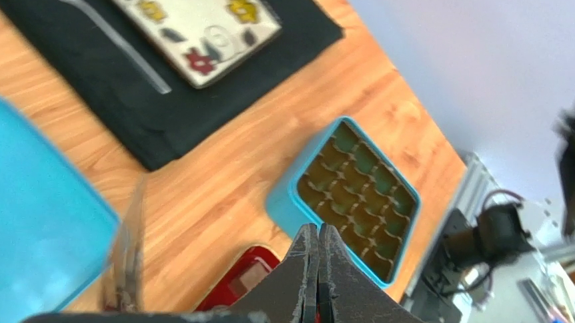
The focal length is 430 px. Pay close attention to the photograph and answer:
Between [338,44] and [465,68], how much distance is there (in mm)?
279

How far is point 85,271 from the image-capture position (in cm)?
38.4

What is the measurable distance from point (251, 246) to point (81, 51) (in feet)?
0.883

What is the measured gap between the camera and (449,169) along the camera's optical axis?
0.846 m

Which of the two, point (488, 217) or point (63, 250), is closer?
point (63, 250)

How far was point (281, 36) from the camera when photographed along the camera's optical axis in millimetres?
667

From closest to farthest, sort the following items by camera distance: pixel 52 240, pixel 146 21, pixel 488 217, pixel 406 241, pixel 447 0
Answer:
1. pixel 52 240
2. pixel 146 21
3. pixel 406 241
4. pixel 488 217
5. pixel 447 0

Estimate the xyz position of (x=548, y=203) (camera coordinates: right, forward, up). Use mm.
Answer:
(375, 590, -60)

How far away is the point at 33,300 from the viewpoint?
0.354 meters

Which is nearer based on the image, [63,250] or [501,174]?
[63,250]

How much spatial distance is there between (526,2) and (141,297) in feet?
2.539

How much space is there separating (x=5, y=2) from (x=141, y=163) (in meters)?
0.198

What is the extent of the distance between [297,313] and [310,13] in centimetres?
72.3

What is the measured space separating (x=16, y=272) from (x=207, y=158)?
220 mm

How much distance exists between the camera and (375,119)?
2.481 ft

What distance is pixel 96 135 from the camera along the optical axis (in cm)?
44.4

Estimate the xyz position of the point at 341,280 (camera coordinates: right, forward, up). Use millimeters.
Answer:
(12, 91, -25)

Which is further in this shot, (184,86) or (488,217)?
(488,217)

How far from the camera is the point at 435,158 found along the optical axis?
0.830 meters

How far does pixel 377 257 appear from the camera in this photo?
0.547 metres

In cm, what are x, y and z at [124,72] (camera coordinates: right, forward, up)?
(-17.4, 48.3, 9.5)

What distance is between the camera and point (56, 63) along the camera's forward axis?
0.445m

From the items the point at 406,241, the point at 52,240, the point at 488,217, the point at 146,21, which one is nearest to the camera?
the point at 52,240
